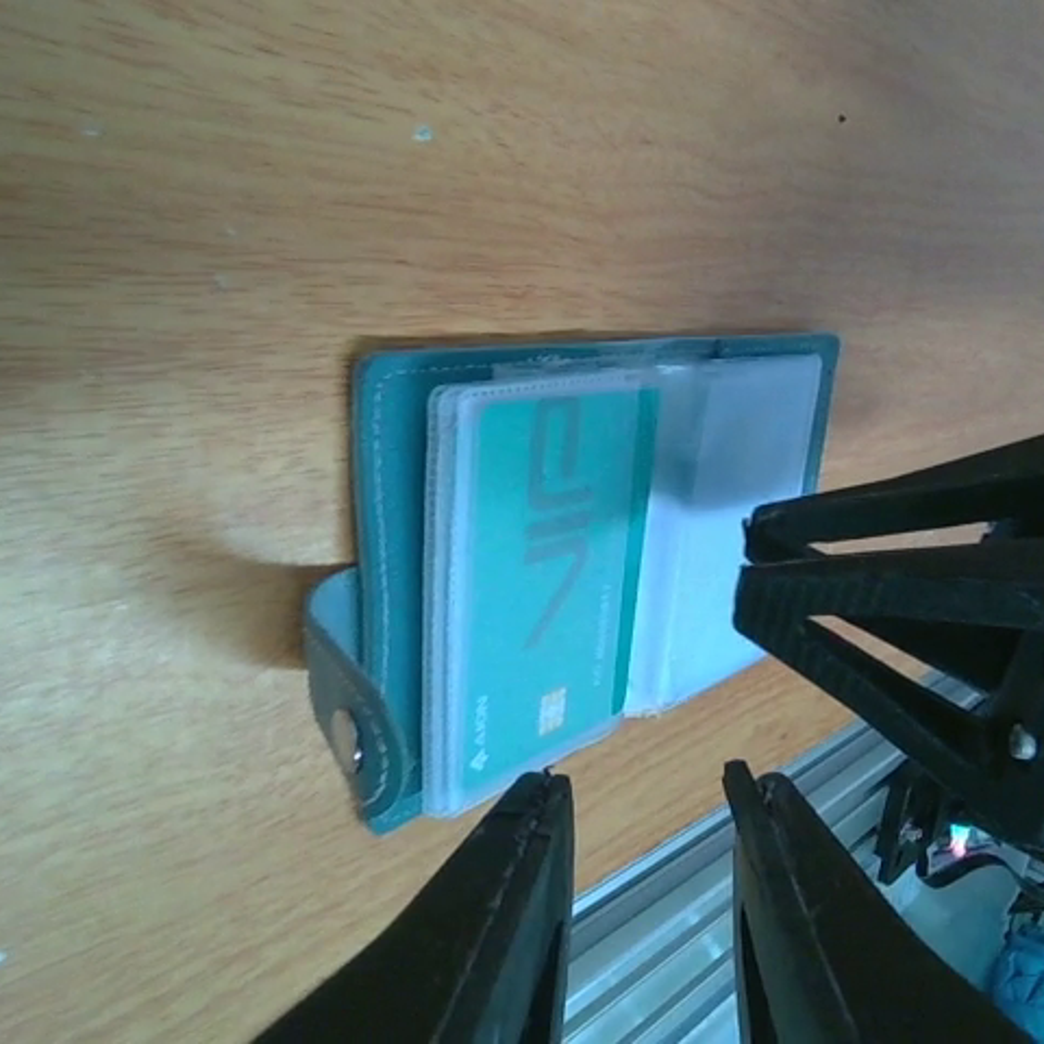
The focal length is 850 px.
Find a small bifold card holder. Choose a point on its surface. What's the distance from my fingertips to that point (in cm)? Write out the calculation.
Where the fingertips would meet: at (653, 817), depth ≈ 9.5 cm
Small bifold card holder: at (555, 494), depth ≈ 18.0 cm
Forward = object depth - fingertip depth = 18.0 - 9.5 = 8.5 cm
Right of the fingertips ≈ -2.0 cm
Down from the fingertips ≈ -3.8 cm
Total distance = sqrt(forward^2 + right^2 + down^2) = sqrt(8.5^2 + (-2.0)^2 + (-3.8)^2) = 9.5 cm
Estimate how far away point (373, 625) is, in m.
0.163
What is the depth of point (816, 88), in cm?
22.7
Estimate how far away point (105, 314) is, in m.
0.121
